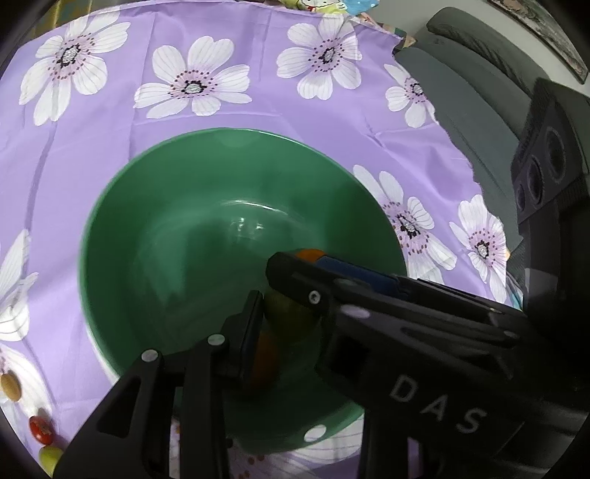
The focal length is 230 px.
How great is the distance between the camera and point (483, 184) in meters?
0.395

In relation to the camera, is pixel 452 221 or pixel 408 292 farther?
pixel 452 221

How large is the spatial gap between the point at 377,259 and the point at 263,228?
104 mm

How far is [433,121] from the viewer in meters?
0.441

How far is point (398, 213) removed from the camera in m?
0.325

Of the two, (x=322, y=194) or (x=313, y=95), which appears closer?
(x=322, y=194)

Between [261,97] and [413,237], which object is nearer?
[413,237]

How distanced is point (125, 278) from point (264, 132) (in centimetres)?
15.3

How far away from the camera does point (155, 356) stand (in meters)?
0.061

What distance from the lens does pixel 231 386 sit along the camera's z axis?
0.061 metres

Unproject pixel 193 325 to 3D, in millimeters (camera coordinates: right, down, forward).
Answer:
(-72, 60, 140)

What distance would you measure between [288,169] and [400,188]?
283 millimetres

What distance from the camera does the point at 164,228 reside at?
0.537ft

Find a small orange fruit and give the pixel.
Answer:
[266,359]

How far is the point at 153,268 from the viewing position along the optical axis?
14.5cm

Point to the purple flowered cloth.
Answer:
[110, 122]

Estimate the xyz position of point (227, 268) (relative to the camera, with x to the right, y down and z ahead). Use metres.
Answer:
(-0.055, 0.022, 0.177)

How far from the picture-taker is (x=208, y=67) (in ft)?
1.099

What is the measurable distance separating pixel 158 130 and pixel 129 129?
5.0 centimetres
